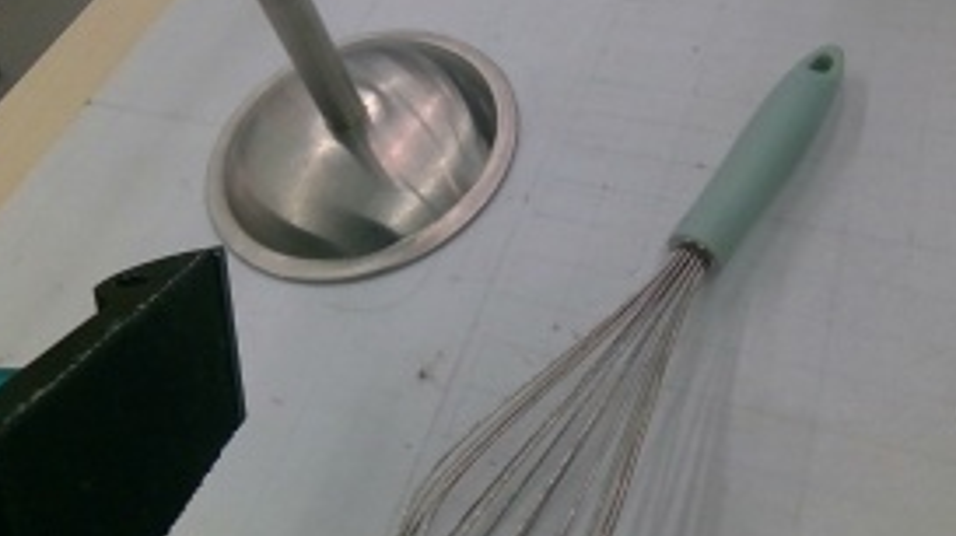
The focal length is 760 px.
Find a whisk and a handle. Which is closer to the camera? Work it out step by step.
Whisk: at (516, 502), depth: about 25.2 cm
Handle: at (775, 138), depth: about 29.2 cm
Depths: 25.2 < 29.2
Answer: whisk
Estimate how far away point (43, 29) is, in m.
1.551
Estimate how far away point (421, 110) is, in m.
0.353
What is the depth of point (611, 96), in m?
0.347
